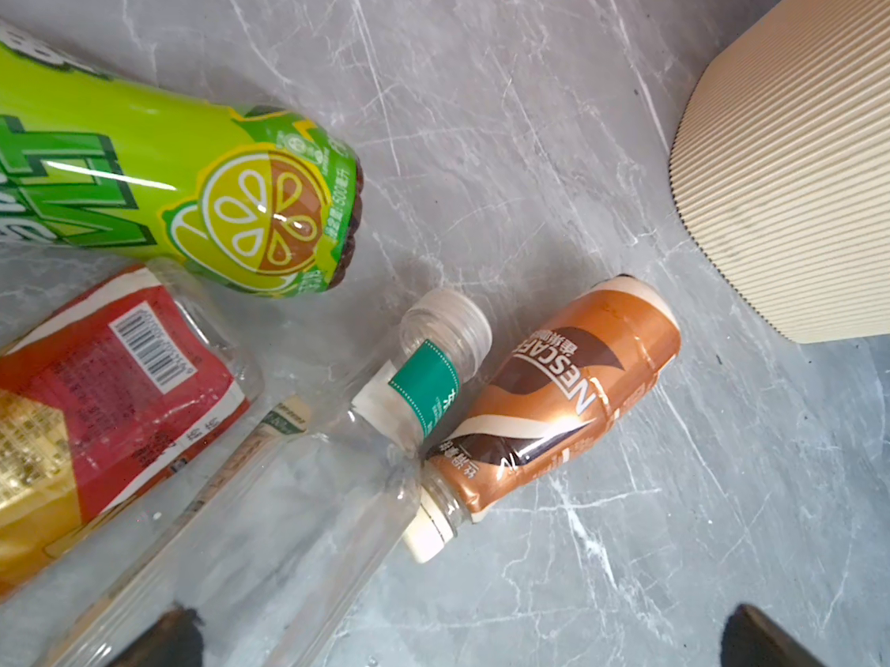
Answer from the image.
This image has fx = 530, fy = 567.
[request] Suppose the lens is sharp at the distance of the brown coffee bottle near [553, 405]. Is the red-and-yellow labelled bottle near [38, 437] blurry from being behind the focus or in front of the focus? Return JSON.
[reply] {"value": "in front of the focus"}
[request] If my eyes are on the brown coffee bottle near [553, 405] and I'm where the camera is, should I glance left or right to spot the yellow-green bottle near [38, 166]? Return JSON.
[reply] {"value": "left"}
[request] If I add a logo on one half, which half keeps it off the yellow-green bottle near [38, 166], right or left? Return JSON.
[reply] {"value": "right"}
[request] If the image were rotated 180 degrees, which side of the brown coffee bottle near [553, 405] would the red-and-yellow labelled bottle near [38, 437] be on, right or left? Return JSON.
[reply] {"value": "right"}
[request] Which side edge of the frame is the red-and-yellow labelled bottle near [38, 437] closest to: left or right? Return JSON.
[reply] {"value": "left"}
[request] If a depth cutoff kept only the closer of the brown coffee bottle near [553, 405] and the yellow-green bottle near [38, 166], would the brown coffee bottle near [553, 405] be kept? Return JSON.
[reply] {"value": "no"}
